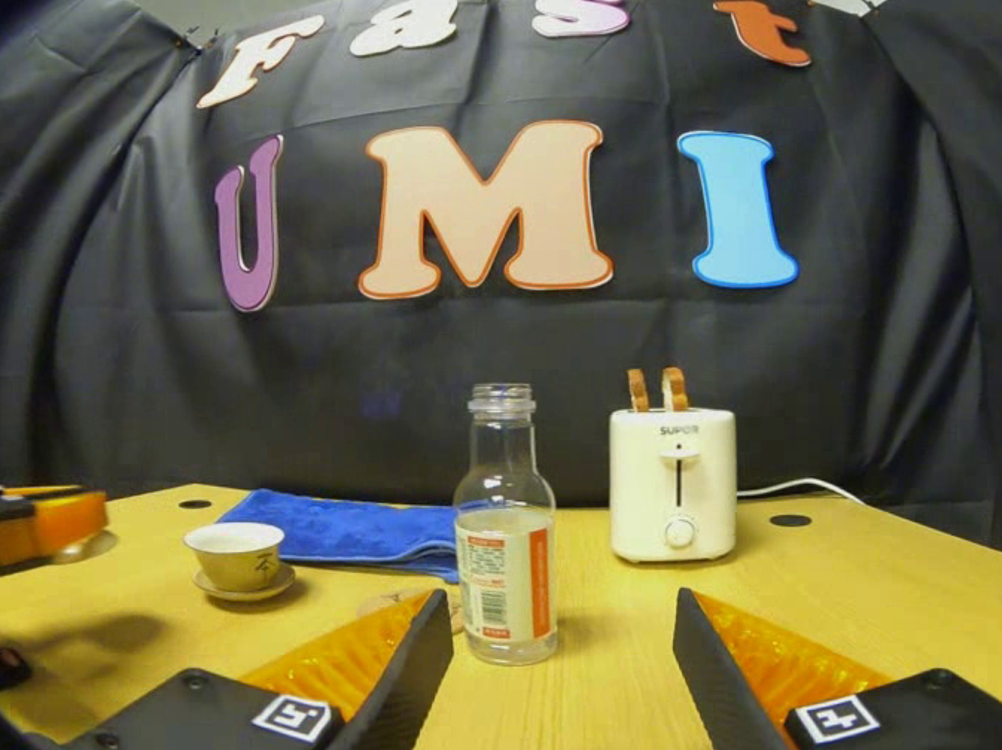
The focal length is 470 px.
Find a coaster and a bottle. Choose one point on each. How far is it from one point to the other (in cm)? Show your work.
Coaster: pixel (289, 572), depth ≈ 33.7 cm
Bottle: pixel (501, 502), depth ≈ 26.5 cm
Gap in the image plane ≈ 23.3 cm
Depth gap = 33.7 − 26.5 = 7.2 cm
Straight-line distance = √(gap in the image plane² + depth gap²) = √(23.3² + 7.2²) = 24.4 cm
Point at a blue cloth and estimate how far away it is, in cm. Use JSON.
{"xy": [341, 531], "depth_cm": 44.5}
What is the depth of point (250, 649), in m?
0.23
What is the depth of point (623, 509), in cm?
46.5
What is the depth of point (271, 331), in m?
0.66
